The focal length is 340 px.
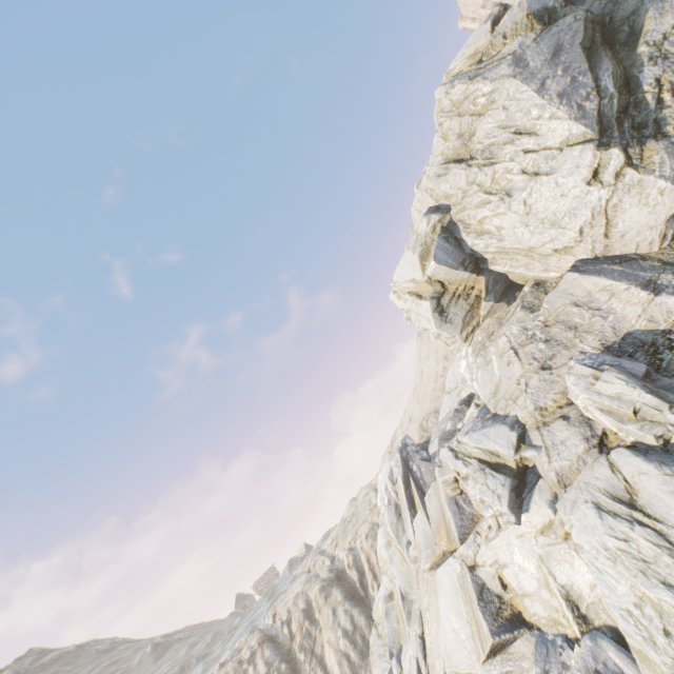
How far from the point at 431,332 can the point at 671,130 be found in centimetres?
1567

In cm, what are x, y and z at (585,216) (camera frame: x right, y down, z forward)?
(1167, -567, 1586)

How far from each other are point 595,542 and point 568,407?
554cm

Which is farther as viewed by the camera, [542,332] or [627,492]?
[542,332]

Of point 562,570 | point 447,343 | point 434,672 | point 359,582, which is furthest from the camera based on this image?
point 359,582

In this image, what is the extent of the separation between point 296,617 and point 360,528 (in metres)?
10.3

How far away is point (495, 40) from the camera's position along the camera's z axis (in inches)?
771

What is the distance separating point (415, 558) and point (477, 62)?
3046cm

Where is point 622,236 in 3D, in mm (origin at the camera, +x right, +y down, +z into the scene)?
(12985, -4567, 15305)

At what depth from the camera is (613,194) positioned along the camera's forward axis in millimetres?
14781

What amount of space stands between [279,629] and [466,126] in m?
45.4

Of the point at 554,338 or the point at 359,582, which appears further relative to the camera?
the point at 359,582

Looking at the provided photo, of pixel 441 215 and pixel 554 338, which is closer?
pixel 554 338

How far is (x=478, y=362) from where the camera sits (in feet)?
72.8

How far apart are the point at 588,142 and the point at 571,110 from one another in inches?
73.1

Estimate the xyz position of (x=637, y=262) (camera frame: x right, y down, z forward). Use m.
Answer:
(13.23, -3.27, 14.83)

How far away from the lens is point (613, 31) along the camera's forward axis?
16406 millimetres

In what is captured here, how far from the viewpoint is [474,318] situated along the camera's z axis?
2348 centimetres

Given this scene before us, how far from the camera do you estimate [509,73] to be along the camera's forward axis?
17188mm

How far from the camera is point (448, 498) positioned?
19.6 meters

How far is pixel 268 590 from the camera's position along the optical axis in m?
61.3

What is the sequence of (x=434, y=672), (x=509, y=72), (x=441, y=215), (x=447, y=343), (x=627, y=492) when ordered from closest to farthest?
(x=627, y=492), (x=434, y=672), (x=509, y=72), (x=441, y=215), (x=447, y=343)

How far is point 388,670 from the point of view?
61.8 ft
